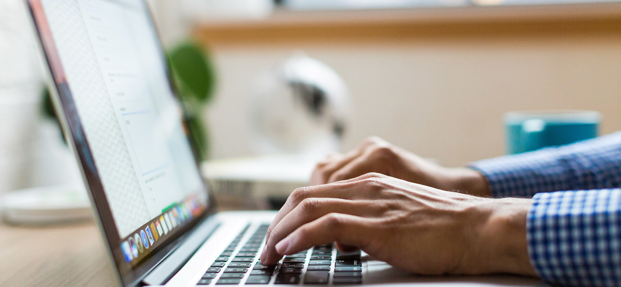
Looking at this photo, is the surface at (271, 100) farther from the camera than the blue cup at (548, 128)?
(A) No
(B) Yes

(B)

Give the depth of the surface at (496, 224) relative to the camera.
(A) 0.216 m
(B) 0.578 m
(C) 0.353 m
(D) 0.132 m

(C)

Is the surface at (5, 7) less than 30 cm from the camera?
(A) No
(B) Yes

(A)

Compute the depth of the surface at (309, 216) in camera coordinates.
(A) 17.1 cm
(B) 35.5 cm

(B)

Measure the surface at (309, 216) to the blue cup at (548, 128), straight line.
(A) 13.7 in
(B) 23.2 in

(A)

